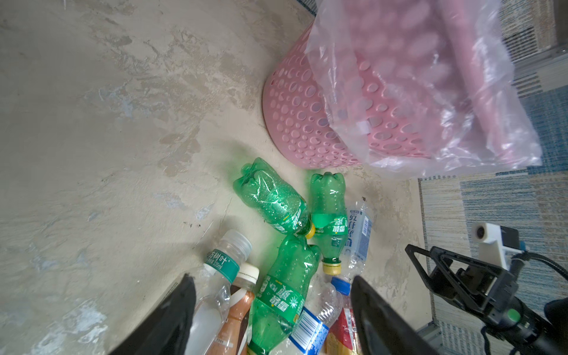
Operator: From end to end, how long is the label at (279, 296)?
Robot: Roughly 5.8 cm.
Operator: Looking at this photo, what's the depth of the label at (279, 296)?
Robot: Close to 25.2 cm.
